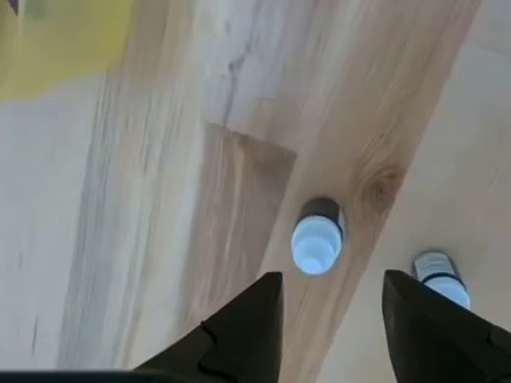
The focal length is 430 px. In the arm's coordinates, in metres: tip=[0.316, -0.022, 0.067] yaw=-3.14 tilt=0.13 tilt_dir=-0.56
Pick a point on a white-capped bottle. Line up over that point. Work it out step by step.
White-capped bottle: pixel (318, 238)
Going straight down, the gripper lands at: (340, 233)
Error right in the image ≈ -0.008 m
Error up in the image ≈ -0.001 m
Image right, in the arm's axes = (cos(yaw), sin(yaw)) = (cos(-3.14), sin(-3.14)) = (-1.000, -0.002)
Image up, in the arm's axes = (-sin(yaw), cos(yaw)) = (0.002, -1.000)
Move = error right × image right + error up × image up = -0.008 × (-1.000, -0.002) + (-0.001) × (0.002, -1.000) = (0.008, 0.001) m
Goal = tip + move = (0.316, -0.022) + (0.008, 0.001) = (0.324, -0.021) m
Length of the move = √(0.008² + 0.001²) = 0.008 m
Lined up before moving (within 0.02 m)? 0.008 < 0.02, so yes
